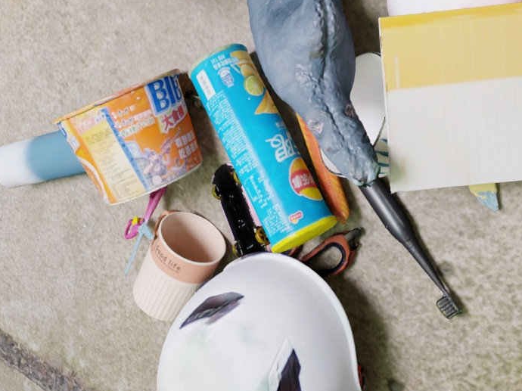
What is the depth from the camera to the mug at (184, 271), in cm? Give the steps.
Edges: (199, 215), (159, 320)
Real size parallel to the image plane ~ 13.5 cm
Apparent size = sqrt((199 - 159)**2 + (320 - 215)**2) = 112 px
Focal length ~ 690 px
Distance from the camera = focal length * real size / apparent size = 690 * 13.5 / 112 = 83.2 cm
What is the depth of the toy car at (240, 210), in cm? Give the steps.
Edges: (219, 166), (254, 252)
Real size parallel to the image plane ~ 10.5 cm
Apparent size = sqrt((254 - 219)**2 + (252 - 166)**2) = 93 px
Distance from the camera = focal length * real size / apparent size = 690 * 10.5 / 93 = 77.9 cm
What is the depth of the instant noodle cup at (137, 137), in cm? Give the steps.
Edges: (57, 125), (179, 72)
Real size parallel to the image plane ~ 14.9 cm
Apparent size = sqrt((179 - 57)**2 + (125 - 72)**2) = 133 px
Distance from the camera = focal length * real size / apparent size = 690 * 14.9 / 133 = 77.3 cm
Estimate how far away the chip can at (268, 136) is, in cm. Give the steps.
Edges: (210, 54), (306, 241)
Real size parallel to the image plane ~ 21.5 cm
Apparent size = sqrt((306 - 210)**2 + (241 - 54)**2) = 210 px
Distance from the camera = focal length * real size / apparent size = 690 * 21.5 / 210 = 70.6 cm
